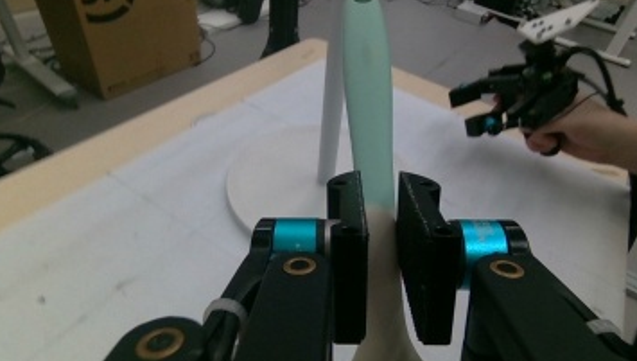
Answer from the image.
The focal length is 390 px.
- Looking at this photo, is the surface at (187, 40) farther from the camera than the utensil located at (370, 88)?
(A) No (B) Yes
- (B)
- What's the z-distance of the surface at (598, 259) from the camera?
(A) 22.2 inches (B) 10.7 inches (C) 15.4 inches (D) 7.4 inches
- (C)
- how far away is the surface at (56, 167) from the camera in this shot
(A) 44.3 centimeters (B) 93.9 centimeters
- (A)
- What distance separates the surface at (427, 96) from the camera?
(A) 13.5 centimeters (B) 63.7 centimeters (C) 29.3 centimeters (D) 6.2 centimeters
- (B)
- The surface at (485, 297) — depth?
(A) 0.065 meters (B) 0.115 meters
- (A)
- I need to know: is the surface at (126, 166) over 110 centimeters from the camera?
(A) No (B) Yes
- (A)
